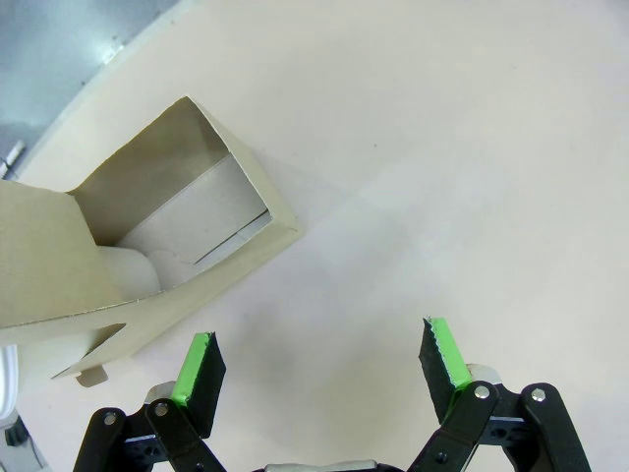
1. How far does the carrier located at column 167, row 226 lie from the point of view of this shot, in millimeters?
Estimated at 262 millimeters.
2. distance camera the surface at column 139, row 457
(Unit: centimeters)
Roughly 8.3 centimeters.
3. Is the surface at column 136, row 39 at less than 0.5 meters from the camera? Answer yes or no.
yes
